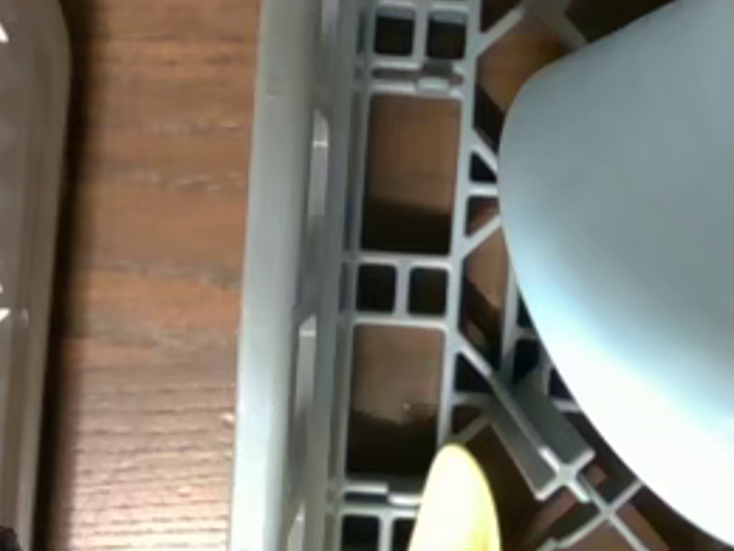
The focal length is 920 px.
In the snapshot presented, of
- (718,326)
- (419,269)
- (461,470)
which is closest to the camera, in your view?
(718,326)

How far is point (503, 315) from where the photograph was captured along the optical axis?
24.3 centimetres

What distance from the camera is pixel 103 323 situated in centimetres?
26.1

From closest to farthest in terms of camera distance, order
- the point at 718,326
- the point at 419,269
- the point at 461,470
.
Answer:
the point at 718,326 < the point at 461,470 < the point at 419,269

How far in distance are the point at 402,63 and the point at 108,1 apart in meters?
0.084

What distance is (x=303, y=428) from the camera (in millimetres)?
191

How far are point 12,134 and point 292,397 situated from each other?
0.458 feet

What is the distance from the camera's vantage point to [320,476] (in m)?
0.207

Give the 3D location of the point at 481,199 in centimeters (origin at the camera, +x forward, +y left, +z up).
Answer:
(24.4, -3.1, 2.0)

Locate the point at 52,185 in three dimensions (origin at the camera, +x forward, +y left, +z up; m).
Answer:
(0.255, 0.085, 0.025)

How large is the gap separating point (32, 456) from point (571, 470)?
16.1 cm

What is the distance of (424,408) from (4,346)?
11.8cm

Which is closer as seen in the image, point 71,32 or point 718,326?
point 718,326

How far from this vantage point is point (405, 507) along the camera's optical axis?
24.6 centimetres

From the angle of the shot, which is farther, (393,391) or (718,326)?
(393,391)

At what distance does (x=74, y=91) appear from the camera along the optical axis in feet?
0.843

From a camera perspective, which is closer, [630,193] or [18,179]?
[630,193]

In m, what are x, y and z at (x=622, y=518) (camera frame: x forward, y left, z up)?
(0.257, -0.073, -0.069)

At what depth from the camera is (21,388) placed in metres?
0.260

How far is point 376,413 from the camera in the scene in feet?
0.840

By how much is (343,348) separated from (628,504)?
96mm

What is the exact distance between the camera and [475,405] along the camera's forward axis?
0.246m

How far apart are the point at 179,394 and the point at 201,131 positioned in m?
0.074
